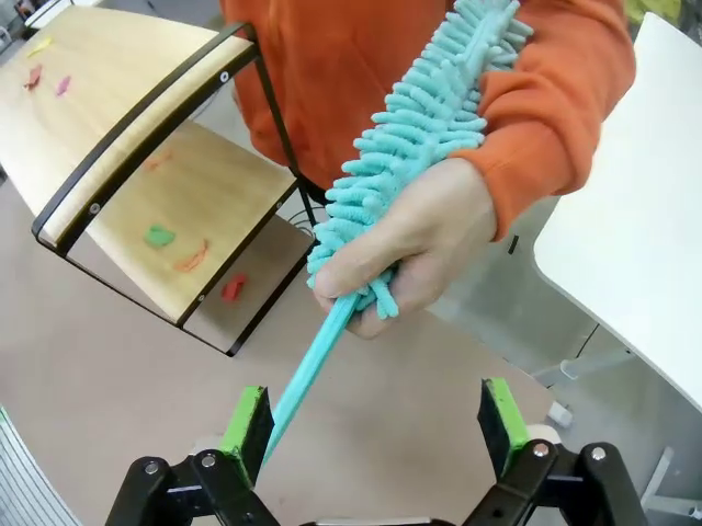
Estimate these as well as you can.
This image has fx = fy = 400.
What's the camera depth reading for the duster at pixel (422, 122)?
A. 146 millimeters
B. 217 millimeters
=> B. 217 millimeters
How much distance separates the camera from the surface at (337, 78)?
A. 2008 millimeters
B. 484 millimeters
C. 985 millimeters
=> B. 484 millimeters
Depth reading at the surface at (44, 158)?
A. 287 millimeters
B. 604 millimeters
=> A. 287 millimeters
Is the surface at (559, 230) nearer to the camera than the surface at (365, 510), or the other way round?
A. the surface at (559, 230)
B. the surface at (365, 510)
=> B. the surface at (365, 510)
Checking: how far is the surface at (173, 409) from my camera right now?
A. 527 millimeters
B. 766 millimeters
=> A. 527 millimeters
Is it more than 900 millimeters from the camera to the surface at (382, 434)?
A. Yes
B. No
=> B. No
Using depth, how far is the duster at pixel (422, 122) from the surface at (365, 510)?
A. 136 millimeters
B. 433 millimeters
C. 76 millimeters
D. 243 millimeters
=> B. 433 millimeters
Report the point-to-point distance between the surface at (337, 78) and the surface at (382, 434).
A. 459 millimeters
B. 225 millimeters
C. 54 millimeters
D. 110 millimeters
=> A. 459 millimeters
